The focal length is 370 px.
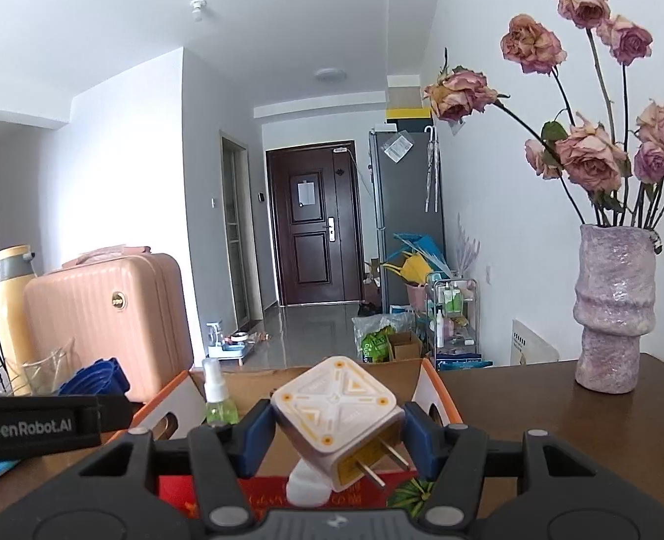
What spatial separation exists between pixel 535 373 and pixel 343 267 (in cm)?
432.0

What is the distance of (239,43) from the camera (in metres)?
2.68

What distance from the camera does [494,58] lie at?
1280 millimetres

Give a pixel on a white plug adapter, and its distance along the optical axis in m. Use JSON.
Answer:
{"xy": [338, 410], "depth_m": 0.122}

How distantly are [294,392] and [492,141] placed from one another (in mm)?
1713

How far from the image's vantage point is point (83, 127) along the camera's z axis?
2707mm

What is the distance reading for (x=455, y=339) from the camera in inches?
76.76

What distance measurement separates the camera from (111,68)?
2.47 meters

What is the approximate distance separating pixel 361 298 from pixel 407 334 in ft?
7.91

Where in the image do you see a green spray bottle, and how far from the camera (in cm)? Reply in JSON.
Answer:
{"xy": [219, 400], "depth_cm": 32.3}

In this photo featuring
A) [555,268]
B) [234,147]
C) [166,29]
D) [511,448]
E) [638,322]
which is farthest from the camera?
[234,147]

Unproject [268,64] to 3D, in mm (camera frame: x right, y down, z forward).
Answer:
(-630, -2068, 3220)

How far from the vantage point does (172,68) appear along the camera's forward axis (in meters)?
2.55

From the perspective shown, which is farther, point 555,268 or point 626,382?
point 555,268

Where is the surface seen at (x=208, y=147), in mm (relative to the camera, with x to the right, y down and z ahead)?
(-1130, -1154, 3132)

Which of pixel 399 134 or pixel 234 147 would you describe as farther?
pixel 234 147

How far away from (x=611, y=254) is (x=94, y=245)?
11.403 feet

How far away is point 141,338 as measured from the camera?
0.48m

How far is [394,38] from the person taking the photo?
263.5 centimetres
